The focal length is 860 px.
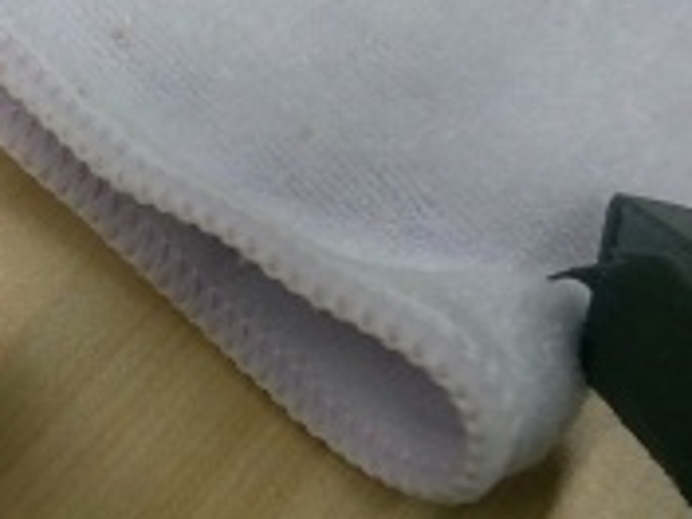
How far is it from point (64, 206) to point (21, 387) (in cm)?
2.6

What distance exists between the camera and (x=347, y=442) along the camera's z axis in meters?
0.101

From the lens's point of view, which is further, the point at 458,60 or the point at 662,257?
the point at 458,60

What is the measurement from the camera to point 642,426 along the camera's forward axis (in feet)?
0.296

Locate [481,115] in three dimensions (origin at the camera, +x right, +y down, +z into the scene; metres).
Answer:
(0.016, -0.018, 0.111)

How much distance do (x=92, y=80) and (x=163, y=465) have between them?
47 mm

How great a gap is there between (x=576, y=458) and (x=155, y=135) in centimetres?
6.6

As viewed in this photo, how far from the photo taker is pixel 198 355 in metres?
0.108

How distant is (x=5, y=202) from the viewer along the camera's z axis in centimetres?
11.2

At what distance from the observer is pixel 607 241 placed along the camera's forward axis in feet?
0.319

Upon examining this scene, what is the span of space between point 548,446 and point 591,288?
1.9 centimetres

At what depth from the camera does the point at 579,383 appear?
99mm

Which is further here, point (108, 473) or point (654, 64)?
point (654, 64)

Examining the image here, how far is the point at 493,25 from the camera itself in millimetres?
116

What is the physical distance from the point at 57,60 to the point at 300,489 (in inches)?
2.29

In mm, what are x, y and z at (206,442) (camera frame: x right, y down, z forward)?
(-17, 23, 104)

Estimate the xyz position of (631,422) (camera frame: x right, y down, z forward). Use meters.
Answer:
(0.028, 0.017, 0.092)

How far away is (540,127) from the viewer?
113 millimetres

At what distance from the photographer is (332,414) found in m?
0.099

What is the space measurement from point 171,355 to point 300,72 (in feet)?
0.129
